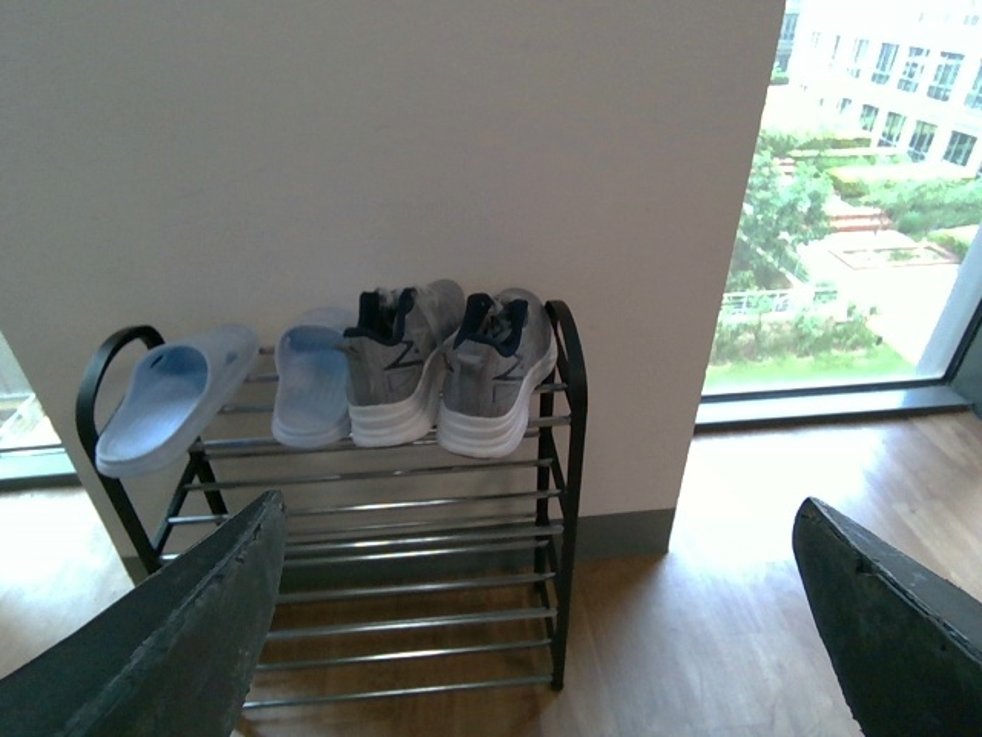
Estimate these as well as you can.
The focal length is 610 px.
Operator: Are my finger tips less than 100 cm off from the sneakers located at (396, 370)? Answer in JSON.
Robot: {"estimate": true}
